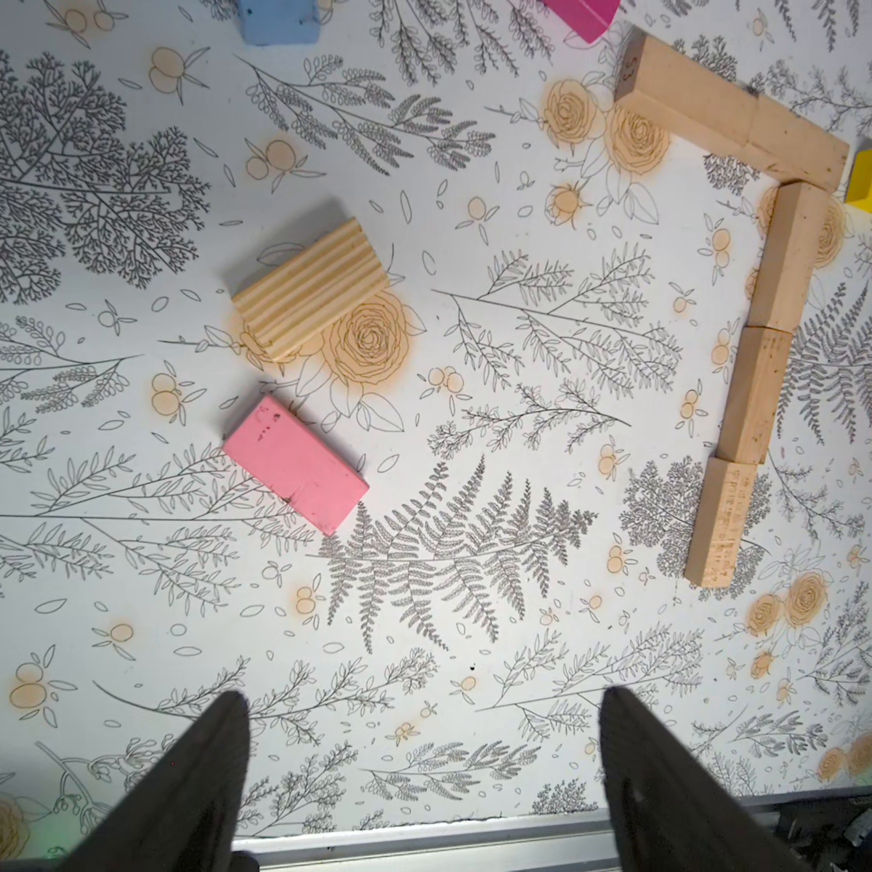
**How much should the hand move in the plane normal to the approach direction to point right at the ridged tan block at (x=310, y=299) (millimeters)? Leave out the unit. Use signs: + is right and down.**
-44, -43

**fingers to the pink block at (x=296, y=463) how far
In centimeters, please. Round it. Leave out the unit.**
13

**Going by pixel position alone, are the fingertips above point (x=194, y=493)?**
no

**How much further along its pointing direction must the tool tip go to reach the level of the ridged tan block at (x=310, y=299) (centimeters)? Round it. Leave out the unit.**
14

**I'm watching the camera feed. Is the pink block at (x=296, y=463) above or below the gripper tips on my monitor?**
above

